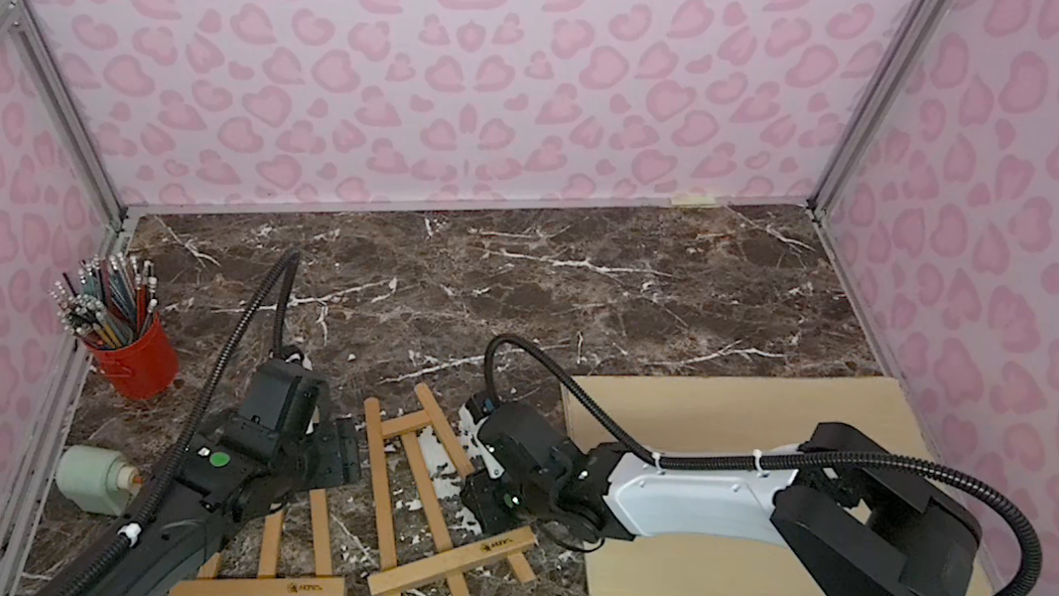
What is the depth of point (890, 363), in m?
1.090
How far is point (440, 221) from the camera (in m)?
1.222
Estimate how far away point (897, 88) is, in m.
1.064
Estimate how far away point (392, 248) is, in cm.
118.4
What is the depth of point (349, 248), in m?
1.186
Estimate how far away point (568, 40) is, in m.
1.049
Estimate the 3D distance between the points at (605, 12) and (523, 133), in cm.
22.6
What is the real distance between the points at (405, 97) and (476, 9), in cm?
17.7
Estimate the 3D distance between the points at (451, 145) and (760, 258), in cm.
51.8
